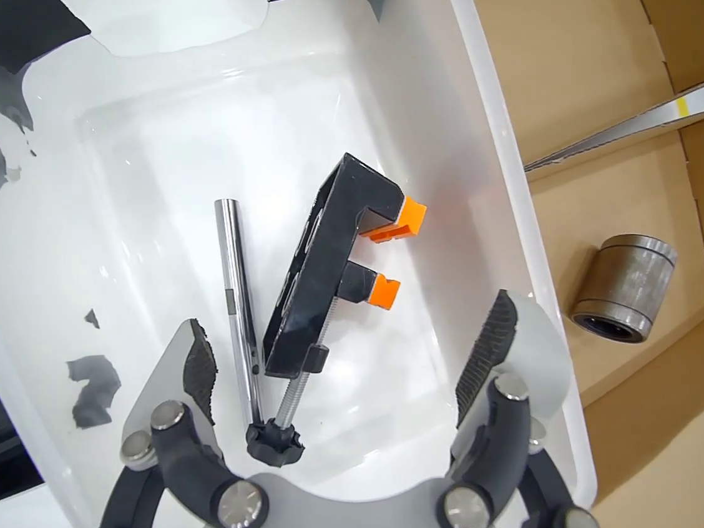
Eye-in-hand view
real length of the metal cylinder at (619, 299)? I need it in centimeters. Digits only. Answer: 8.3
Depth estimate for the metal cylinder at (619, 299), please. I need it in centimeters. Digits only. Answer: 20.7
